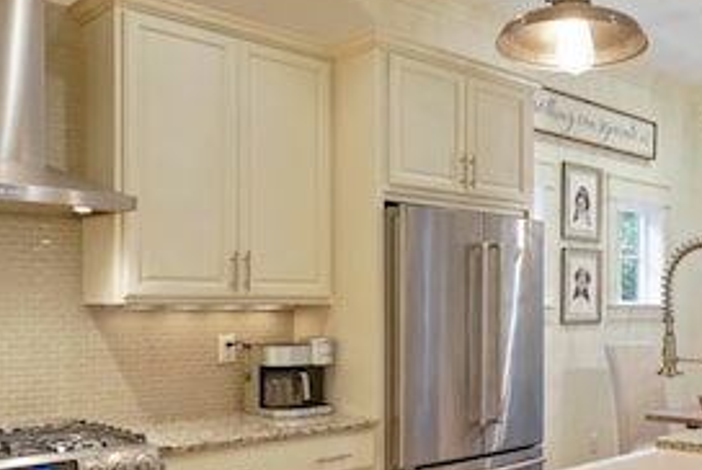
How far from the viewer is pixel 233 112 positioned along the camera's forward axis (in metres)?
3.38

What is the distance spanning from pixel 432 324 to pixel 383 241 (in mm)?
384

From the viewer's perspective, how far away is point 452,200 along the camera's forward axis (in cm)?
370

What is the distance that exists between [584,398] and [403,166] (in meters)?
2.31

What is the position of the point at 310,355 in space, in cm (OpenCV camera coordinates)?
(-15, 49, 347)

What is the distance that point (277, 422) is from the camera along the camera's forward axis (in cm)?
328

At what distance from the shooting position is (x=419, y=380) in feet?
11.0

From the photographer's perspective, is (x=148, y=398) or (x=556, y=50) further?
(x=148, y=398)

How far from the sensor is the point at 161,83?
3212 millimetres

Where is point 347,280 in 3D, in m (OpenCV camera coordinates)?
(0.00, 0.19, 3.53)

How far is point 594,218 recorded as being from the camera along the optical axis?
5.14 meters

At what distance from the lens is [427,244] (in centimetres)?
342

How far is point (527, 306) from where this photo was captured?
367 centimetres

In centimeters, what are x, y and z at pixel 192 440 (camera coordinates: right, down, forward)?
(-51, 69, 289)

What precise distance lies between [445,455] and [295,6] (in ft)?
6.74

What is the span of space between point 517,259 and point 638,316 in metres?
2.23

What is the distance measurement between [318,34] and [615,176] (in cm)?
234

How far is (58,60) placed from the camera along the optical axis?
131 inches

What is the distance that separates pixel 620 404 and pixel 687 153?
226 centimetres

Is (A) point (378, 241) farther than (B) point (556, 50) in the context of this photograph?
Yes
